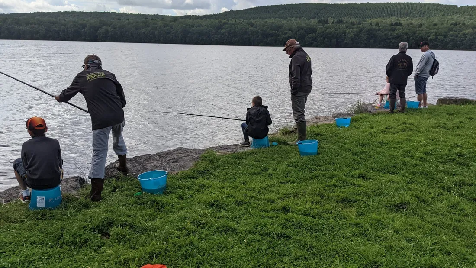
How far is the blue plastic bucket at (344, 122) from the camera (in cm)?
924.2
